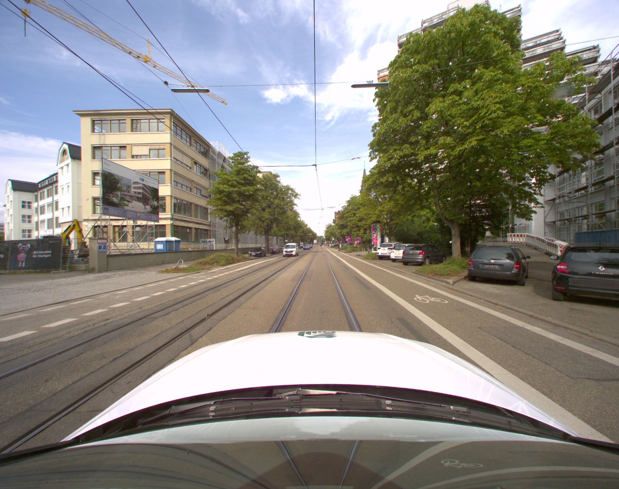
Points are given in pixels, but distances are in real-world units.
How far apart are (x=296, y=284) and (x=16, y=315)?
23.7ft

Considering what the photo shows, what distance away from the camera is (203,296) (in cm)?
697

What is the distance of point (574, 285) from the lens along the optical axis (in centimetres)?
575

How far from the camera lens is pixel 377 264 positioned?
56.9ft

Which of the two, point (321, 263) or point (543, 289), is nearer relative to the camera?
point (543, 289)

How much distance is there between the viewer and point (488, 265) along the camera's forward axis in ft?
27.7

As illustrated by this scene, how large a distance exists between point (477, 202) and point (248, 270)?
18.6m

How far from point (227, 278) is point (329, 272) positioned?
16.7ft

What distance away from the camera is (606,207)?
15.5m

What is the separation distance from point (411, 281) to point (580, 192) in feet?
79.3

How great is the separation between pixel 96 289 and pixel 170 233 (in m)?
28.0

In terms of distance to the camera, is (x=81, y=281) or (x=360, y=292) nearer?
(x=360, y=292)

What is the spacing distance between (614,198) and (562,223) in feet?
25.5

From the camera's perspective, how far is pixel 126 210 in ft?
52.4

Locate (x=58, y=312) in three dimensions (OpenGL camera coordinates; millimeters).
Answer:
(-6172, -1661, -5590)

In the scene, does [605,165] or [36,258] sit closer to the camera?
[36,258]

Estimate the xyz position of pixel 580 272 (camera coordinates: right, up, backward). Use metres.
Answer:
(6.61, -0.72, -5.74)

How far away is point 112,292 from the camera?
8.57 meters

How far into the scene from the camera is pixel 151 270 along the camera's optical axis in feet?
48.4

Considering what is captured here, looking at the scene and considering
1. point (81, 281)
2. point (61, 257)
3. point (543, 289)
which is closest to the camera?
point (543, 289)

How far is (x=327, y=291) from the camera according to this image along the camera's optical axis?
735cm

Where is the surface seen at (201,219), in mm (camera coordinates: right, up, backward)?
(-20839, 4388, -42950)

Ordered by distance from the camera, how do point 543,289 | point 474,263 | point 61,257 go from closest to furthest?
point 543,289
point 474,263
point 61,257
